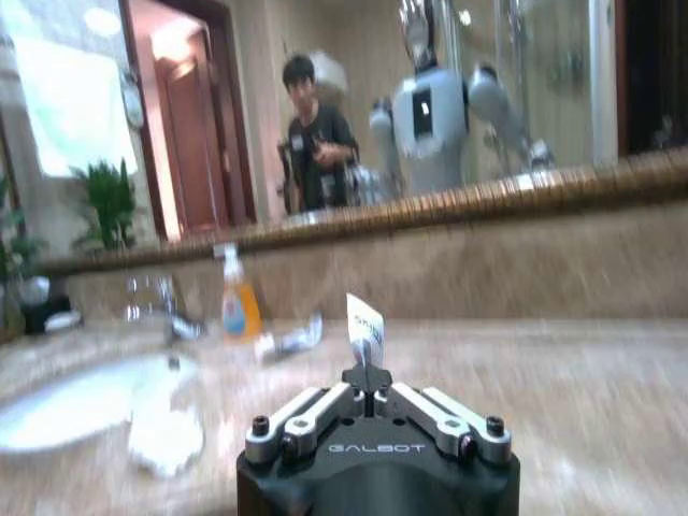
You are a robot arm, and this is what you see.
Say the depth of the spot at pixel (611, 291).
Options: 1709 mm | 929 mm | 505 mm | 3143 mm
505 mm
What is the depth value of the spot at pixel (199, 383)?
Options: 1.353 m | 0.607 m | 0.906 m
0.607 m
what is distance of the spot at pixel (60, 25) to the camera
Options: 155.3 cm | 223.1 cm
155.3 cm
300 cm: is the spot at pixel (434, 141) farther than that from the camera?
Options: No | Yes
No
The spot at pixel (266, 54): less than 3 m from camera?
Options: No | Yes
Yes
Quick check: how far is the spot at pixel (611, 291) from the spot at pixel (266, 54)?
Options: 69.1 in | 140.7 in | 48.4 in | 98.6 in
98.6 in
